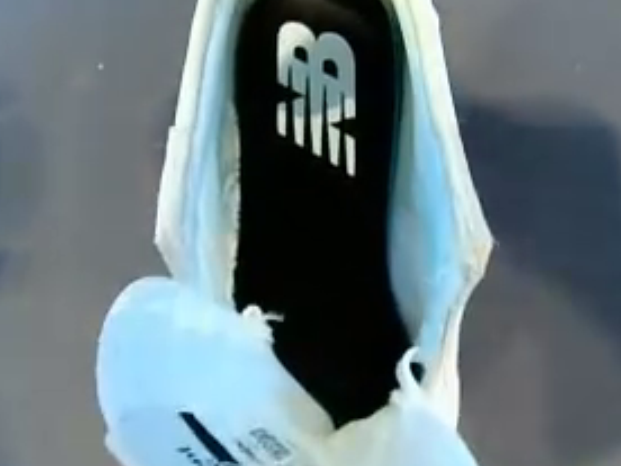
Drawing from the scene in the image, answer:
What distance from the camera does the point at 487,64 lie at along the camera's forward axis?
0.205 metres

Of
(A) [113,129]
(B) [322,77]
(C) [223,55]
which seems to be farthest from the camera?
(A) [113,129]

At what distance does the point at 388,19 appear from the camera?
0.511 ft

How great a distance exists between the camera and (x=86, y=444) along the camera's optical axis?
0.763ft

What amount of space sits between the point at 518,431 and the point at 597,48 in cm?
20.1

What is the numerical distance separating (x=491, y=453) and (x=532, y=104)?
0.570 feet

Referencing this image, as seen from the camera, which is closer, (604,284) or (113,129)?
(604,284)

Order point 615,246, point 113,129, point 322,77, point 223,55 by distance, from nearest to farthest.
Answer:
point 223,55 < point 322,77 < point 615,246 < point 113,129

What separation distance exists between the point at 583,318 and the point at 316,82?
0.535 ft

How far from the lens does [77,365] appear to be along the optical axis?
0.759 ft

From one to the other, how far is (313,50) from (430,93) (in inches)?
2.49

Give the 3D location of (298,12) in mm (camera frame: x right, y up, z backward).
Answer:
(-6, 83, -164)

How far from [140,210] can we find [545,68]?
0.205 m

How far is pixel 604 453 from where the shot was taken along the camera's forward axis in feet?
0.656

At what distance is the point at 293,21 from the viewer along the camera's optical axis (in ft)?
0.544

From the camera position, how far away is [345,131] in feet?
0.564

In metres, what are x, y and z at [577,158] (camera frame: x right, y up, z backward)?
(0.124, 0.042, -0.201)

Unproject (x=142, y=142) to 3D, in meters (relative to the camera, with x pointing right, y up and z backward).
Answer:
(-0.082, 0.047, -0.223)

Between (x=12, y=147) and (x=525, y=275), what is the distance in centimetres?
28.0

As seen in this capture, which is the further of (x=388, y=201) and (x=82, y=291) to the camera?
(x=82, y=291)

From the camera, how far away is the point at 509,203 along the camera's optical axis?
0.205 meters

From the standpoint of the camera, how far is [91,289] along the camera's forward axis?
229 millimetres

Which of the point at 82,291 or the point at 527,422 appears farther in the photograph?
the point at 82,291
